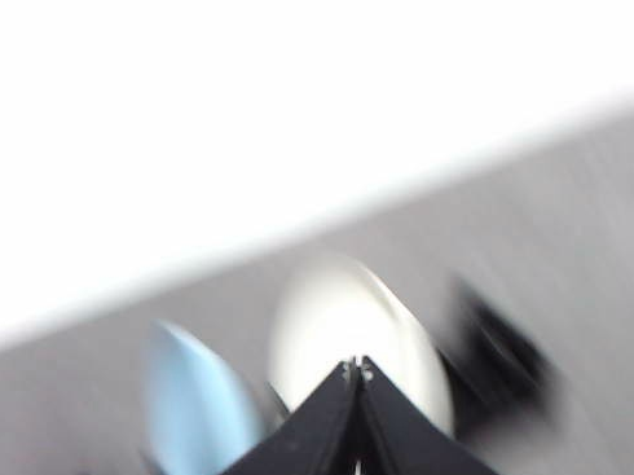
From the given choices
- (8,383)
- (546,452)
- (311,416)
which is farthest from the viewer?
(8,383)

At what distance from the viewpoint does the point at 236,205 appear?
837mm

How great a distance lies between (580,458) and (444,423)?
125 millimetres

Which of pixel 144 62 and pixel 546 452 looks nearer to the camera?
pixel 546 452

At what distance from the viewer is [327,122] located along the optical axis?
2.752ft

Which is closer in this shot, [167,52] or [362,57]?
[167,52]

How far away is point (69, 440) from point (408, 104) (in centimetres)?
62.6

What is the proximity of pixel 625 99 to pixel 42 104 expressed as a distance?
949mm

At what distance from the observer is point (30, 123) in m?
0.683

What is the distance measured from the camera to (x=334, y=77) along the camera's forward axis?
811 millimetres

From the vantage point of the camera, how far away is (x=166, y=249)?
0.820 m

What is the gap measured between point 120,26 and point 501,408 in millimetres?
572

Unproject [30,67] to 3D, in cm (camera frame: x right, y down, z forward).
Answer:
(-30.5, -18.1, 65.9)

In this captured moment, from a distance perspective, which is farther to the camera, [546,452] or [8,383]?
[8,383]

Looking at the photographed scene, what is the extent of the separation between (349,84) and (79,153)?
36.0 centimetres

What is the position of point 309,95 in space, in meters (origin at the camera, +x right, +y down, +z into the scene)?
(-0.009, -0.193, 0.808)

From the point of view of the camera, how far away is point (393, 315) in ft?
1.558

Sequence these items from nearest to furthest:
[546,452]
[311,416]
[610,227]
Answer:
[311,416] < [546,452] < [610,227]

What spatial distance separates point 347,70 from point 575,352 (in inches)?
18.50

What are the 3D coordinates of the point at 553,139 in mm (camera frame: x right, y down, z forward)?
(400, -167, 981)

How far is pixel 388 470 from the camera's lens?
0.083 metres

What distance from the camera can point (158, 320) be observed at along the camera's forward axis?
2.534 feet

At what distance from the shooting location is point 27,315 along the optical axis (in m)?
0.777
